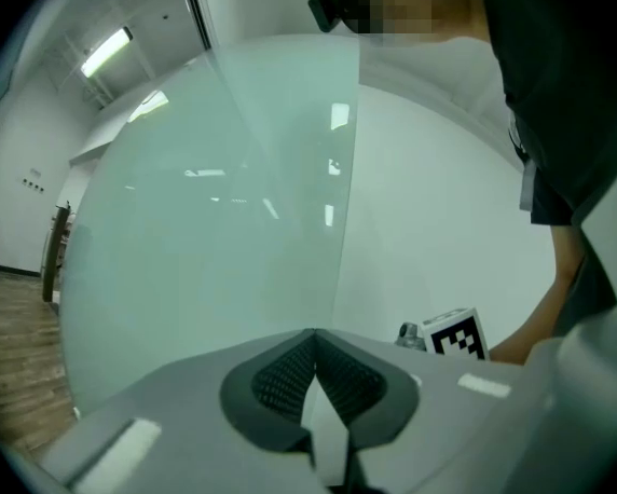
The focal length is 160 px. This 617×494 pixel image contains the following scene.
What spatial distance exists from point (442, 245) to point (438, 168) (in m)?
0.323

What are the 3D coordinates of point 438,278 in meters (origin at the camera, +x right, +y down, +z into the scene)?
(0.382, 0.093, 0.395)

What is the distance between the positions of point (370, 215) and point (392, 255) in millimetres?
132

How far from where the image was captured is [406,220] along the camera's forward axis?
44.9 centimetres

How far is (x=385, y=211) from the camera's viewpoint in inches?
17.98

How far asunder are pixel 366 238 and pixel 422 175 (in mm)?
348

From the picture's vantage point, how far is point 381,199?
1.530 ft

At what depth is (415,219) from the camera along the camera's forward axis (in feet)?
1.473

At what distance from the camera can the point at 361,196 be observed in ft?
1.536

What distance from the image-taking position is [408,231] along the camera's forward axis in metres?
0.441

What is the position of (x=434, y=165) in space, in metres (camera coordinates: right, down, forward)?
(0.485, -0.322, 0.498)

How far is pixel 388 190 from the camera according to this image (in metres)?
0.474

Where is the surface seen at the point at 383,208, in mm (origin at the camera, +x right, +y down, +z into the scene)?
(226, -117, 459)

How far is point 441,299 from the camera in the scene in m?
0.379

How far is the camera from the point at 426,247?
0.425m

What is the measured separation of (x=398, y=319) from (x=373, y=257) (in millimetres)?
187
